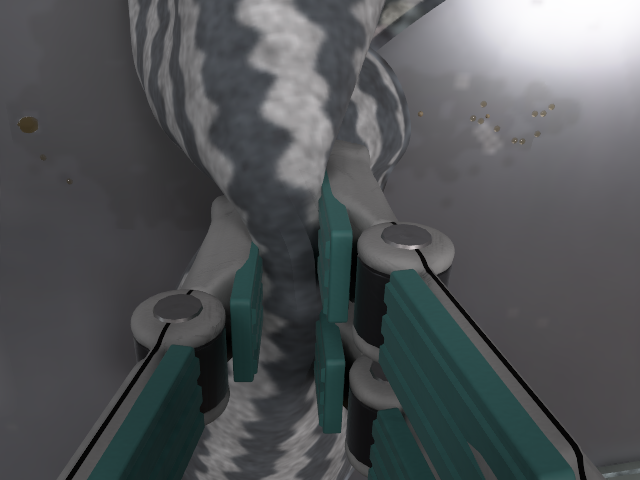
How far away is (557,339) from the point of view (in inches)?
9.61

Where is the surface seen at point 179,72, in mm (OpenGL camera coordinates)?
(-28, 34, -118)

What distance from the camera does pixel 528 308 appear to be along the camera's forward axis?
23.6 centimetres

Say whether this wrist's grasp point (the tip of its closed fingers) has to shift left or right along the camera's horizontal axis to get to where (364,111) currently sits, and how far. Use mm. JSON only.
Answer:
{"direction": "right", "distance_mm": 18}

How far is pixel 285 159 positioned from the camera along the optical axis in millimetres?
103

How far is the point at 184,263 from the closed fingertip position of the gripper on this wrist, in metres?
0.101

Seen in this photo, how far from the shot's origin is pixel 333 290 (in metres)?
0.098

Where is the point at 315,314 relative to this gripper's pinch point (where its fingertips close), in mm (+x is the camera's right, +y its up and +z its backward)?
(6, -11, 11)

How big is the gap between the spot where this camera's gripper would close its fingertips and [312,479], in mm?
70

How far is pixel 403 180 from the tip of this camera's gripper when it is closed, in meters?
0.091

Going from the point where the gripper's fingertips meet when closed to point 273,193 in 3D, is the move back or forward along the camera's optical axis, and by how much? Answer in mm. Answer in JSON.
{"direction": "back", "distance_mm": 26}

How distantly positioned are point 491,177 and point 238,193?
129 millimetres

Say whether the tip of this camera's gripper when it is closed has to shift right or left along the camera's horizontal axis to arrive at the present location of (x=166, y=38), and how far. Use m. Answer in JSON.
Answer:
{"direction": "left", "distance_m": 0.028}

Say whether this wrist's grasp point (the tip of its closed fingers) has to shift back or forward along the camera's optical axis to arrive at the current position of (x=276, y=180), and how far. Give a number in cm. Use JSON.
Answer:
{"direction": "back", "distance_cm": 2.7}

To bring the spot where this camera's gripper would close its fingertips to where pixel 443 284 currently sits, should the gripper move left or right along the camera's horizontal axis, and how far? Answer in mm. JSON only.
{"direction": "right", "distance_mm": 24}

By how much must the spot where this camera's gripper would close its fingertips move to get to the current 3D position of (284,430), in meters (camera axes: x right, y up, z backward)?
(-0.002, -0.040, -0.007)

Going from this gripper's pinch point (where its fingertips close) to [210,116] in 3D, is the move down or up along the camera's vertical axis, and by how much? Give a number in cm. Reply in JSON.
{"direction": "up", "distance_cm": 2.7}

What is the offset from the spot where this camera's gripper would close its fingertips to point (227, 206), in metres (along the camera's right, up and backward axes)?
(-0.014, 0.012, -0.001)

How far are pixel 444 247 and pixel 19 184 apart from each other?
0.171 meters

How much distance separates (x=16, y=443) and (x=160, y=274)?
111 mm
